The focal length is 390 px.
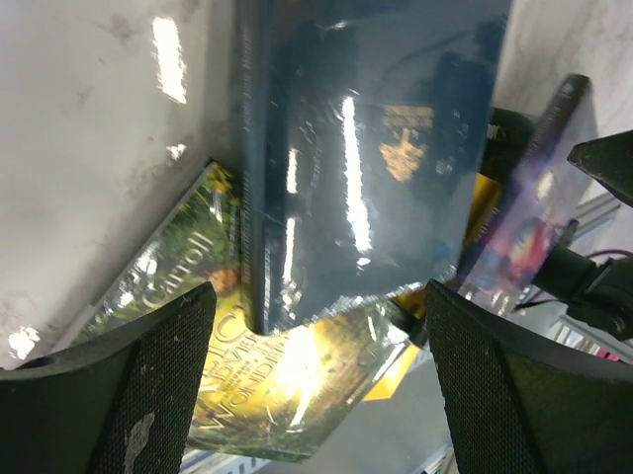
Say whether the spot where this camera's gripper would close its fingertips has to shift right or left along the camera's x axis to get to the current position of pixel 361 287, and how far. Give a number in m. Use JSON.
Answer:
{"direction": "right", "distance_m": 0.024}

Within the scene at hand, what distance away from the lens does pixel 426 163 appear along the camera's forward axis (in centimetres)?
21.2

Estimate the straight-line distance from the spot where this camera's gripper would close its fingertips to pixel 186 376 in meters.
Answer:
0.06

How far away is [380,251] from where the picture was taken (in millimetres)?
215

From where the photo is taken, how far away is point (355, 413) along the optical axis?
0.42 meters

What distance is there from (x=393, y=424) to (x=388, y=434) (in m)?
0.02

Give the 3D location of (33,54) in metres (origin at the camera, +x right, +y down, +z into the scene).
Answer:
(-0.097, -0.062, 0.129)

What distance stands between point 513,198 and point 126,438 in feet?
0.86

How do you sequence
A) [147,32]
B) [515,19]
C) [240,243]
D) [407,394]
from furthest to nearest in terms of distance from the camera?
[407,394], [515,19], [240,243], [147,32]

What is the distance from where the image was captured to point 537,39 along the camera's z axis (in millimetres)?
297

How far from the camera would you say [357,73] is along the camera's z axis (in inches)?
6.63

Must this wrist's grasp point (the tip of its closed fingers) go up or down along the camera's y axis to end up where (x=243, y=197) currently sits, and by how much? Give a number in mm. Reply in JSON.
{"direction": "up", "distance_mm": 37}

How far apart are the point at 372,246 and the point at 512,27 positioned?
19.9 centimetres

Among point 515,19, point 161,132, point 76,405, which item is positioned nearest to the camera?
point 76,405

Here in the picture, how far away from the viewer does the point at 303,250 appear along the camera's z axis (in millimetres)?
185

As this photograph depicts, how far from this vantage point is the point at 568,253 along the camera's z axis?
0.47m

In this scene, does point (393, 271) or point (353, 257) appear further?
point (393, 271)

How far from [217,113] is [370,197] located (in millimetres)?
84

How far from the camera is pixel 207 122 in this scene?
0.17m

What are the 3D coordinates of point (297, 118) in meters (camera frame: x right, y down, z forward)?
(-0.010, -0.050, 0.159)

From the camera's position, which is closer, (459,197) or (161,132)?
(161,132)

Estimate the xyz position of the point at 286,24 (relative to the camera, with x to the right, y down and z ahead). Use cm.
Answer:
(-1.3, -8.1, 14.4)

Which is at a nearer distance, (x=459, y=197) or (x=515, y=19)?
(x=459, y=197)

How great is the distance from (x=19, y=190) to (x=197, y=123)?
0.238 feet

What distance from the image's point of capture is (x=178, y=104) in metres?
0.16

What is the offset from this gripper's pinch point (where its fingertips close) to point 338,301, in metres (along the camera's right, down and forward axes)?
(0.011, 0.016, 0.062)

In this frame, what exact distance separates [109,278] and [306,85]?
0.416ft
